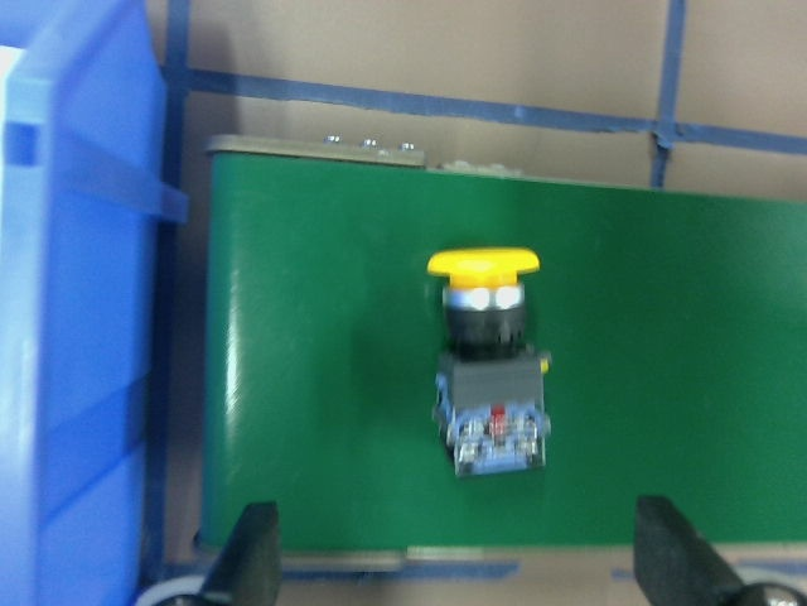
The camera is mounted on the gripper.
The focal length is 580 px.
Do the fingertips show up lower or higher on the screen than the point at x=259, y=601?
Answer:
Higher.
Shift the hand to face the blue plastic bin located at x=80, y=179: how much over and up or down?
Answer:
Left: 102 mm, then up: 91 mm.
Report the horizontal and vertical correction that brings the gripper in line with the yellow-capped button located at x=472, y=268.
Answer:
Right: 11 mm, then up: 64 mm.
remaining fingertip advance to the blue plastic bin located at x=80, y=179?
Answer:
8 mm.
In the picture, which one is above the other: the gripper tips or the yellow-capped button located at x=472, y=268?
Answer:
The yellow-capped button located at x=472, y=268.
